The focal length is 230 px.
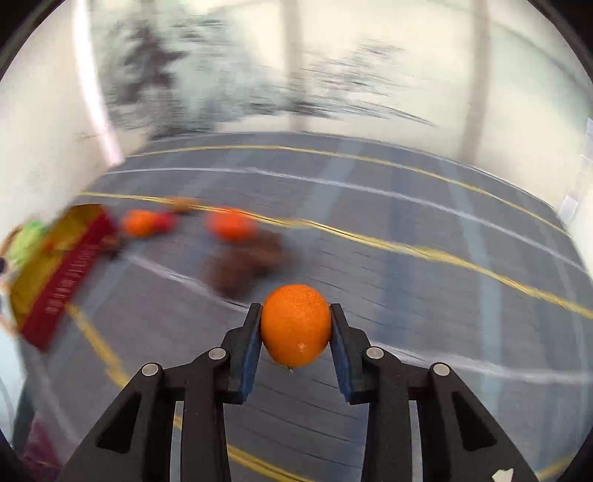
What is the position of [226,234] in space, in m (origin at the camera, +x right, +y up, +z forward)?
(-0.070, 0.017, 0.224)

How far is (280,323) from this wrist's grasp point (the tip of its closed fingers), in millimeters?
34

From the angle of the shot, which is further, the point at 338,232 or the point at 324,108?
the point at 324,108

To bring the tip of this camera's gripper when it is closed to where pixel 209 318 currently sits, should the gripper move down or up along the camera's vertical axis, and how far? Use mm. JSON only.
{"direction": "down", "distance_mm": 20}

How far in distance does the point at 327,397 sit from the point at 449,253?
19.3cm

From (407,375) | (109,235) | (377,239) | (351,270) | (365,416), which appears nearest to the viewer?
(407,375)

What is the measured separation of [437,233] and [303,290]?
210 millimetres

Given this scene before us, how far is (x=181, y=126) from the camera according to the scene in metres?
0.693

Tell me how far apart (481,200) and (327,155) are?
11.42 inches

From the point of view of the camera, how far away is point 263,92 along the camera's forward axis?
556 millimetres

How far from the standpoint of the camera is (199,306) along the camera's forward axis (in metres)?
0.185

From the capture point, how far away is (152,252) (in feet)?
0.784

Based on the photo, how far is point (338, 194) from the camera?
29.4 centimetres

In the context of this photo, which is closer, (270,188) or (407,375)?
(407,375)

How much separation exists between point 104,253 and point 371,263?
35.1 centimetres

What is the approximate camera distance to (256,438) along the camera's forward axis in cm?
11.0

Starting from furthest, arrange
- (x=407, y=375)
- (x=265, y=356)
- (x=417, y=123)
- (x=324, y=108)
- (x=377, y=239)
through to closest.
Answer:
(x=324, y=108) → (x=417, y=123) → (x=377, y=239) → (x=265, y=356) → (x=407, y=375)

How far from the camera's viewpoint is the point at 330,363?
14.6 cm

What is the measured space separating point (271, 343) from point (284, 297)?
0.073 feet

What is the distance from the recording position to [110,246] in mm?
225

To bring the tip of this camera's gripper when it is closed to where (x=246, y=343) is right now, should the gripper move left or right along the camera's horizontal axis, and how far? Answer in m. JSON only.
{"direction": "left", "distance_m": 0.020}

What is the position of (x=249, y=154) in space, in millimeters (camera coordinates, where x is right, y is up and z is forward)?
(-89, 190, 415)

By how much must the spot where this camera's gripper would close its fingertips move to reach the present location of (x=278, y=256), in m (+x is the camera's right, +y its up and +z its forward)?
(-0.015, 0.032, 0.067)

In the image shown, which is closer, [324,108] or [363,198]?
[363,198]

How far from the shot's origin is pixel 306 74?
48.8cm

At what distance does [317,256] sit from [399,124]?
50.5cm

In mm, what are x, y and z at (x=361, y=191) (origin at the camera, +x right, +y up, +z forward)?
(92, 82, 296)
